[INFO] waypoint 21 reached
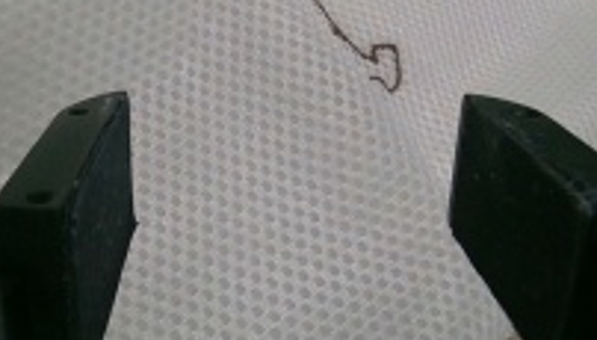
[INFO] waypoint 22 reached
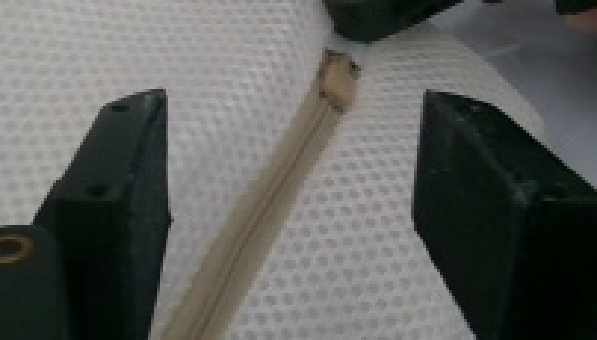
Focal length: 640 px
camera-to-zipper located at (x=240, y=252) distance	162 mm.
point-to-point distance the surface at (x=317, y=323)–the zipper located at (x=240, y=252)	25 mm.
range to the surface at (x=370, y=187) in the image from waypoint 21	205 mm.
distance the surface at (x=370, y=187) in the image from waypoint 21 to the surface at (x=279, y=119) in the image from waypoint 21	36 mm.
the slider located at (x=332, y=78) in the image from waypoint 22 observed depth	194 mm.
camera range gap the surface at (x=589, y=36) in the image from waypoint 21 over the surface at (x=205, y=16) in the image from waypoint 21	88 mm.
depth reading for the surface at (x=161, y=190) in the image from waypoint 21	183 mm.
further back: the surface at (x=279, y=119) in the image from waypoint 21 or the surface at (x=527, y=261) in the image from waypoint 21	The surface at (x=279, y=119) in the image from waypoint 21.
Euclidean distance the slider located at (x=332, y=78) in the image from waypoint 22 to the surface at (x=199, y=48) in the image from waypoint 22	41 mm.
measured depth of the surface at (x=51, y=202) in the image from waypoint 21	74 mm.
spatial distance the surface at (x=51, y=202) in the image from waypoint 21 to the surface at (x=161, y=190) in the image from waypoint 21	110 mm.
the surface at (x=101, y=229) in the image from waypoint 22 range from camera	75 mm.
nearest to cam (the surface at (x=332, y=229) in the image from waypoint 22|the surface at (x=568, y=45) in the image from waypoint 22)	The surface at (x=332, y=229) in the image from waypoint 22.
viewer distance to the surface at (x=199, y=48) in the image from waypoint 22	180 mm.
